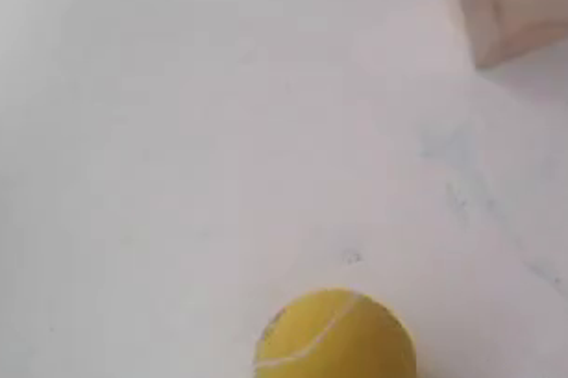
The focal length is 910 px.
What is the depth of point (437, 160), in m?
0.392
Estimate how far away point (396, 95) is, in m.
0.412
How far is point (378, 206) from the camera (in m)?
0.389
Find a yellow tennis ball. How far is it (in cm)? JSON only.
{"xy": [333, 352], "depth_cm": 30.2}
